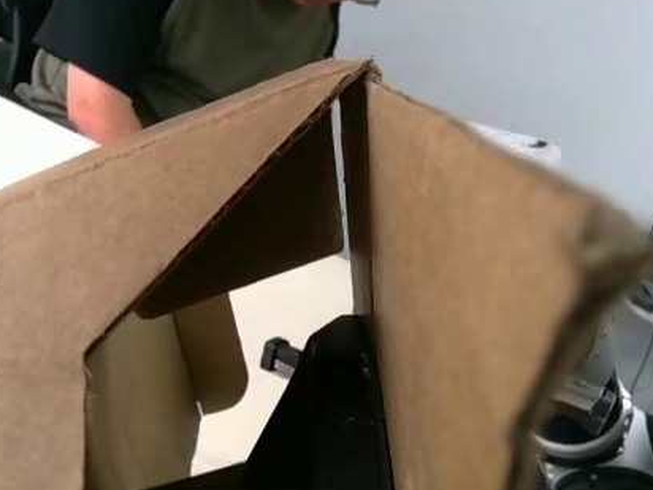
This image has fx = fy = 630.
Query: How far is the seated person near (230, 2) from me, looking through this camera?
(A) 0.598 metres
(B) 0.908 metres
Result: B
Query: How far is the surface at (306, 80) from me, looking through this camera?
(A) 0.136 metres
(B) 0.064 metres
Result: B
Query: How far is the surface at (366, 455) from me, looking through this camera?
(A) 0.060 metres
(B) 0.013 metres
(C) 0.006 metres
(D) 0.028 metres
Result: A
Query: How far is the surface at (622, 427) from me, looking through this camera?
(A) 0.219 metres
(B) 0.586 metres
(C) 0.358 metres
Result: C
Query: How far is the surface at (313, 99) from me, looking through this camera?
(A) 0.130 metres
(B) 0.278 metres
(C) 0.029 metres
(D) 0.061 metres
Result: D
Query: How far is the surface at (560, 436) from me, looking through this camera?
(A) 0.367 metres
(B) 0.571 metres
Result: A
